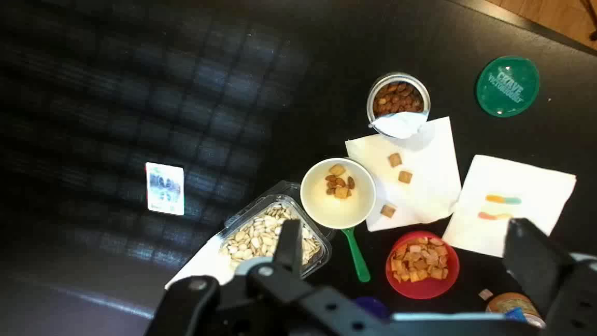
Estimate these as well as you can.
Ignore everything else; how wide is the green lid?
0.09 m
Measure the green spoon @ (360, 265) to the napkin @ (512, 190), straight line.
0.28 m
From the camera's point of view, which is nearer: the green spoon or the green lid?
The green lid
